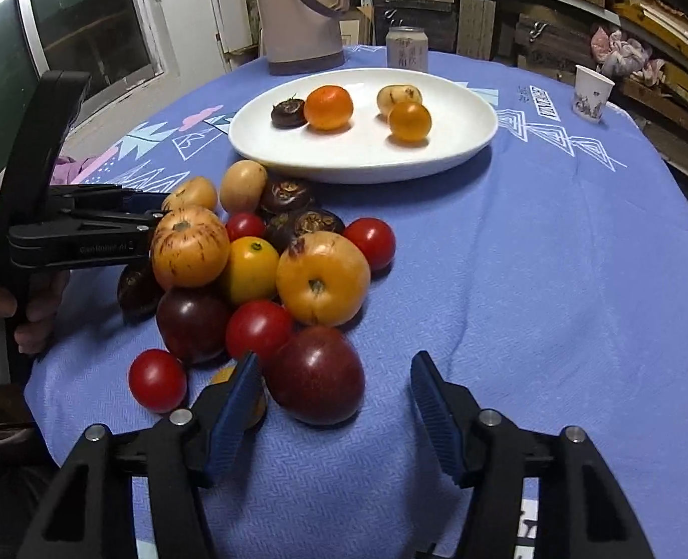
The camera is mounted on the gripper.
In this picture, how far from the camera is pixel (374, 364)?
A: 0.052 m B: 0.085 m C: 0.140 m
C
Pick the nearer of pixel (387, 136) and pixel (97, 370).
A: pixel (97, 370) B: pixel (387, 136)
A
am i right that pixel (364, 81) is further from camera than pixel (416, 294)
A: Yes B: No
A
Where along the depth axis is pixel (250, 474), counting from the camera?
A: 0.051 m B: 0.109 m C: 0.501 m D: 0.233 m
B
